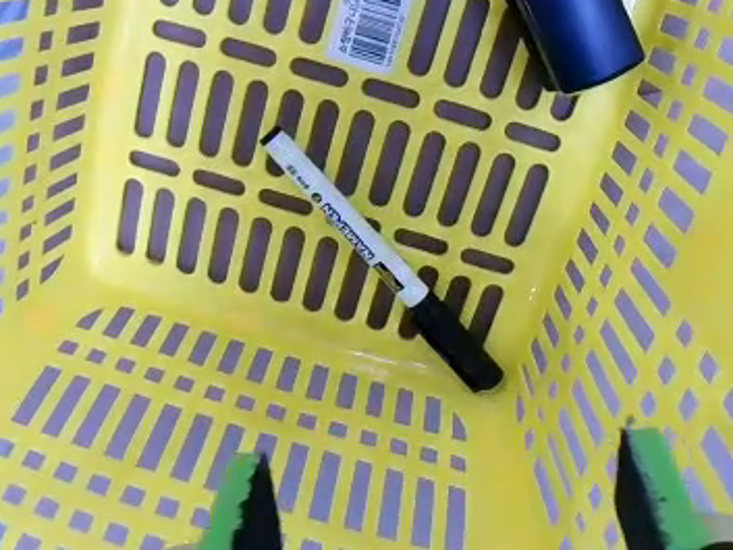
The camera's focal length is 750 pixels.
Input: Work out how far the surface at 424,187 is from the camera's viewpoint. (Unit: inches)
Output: Looks like 11in.
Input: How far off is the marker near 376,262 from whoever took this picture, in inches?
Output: 11in from the camera.
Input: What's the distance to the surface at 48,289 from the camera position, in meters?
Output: Maybe 0.28m.
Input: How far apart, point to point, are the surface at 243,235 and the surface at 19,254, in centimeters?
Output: 9cm or so.
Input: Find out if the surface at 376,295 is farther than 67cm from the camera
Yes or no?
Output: No
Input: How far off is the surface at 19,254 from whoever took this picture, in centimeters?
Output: Depth: 25cm.
